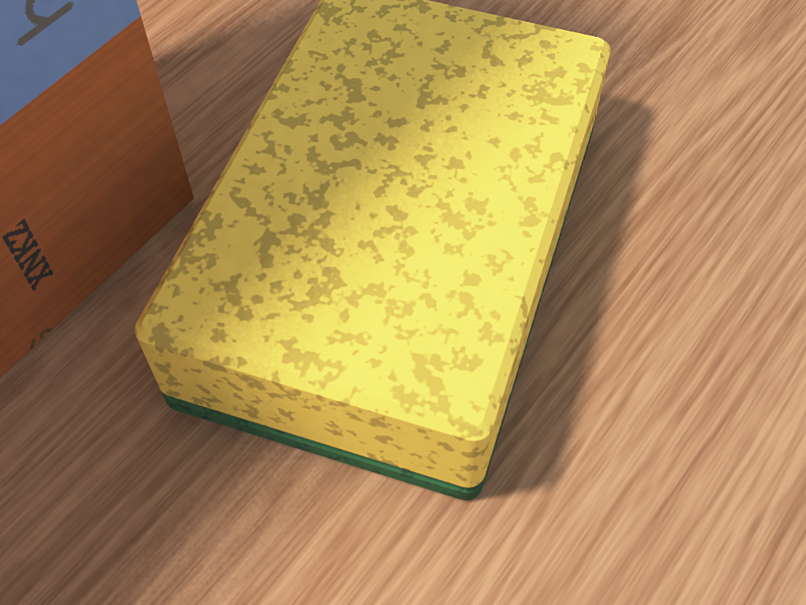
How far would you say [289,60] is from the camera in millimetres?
232

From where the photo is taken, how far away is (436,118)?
0.221m

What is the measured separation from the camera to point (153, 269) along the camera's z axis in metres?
0.238

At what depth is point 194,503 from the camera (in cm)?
20.5

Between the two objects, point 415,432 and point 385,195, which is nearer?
point 415,432

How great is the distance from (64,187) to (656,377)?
0.136 meters

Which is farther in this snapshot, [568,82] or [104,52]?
[568,82]

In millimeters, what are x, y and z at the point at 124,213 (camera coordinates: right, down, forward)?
(-65, -21, 228)

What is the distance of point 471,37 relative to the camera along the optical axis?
0.235 m

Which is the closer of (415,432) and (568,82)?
(415,432)

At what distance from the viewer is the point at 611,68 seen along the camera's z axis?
27.5cm

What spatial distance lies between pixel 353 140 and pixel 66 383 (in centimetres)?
8.5

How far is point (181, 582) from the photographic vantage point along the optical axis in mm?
195

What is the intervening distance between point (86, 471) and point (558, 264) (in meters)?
0.119

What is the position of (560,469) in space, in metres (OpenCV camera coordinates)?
(0.034, 0.036, 0.208)

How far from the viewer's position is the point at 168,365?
19.6 cm

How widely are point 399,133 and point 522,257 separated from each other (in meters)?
0.043

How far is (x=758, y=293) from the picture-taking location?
9.16 inches

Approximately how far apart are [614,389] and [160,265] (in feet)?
0.368

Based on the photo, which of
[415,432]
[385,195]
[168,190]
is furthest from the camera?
[168,190]

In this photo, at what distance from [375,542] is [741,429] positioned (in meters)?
0.084

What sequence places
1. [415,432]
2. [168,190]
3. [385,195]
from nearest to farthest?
[415,432] → [385,195] → [168,190]

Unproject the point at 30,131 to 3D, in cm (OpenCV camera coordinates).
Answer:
(-7.3, -3.3, 19.0)
